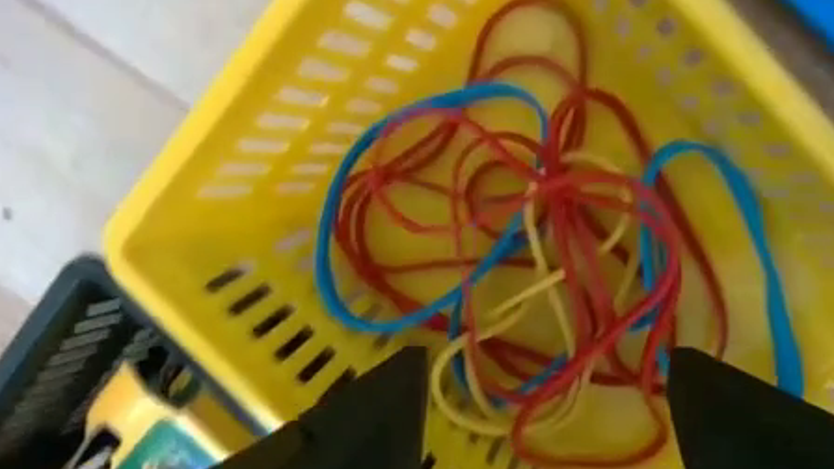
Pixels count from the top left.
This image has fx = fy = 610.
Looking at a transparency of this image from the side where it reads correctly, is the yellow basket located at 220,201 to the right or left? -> left
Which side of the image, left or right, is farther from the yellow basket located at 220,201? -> right
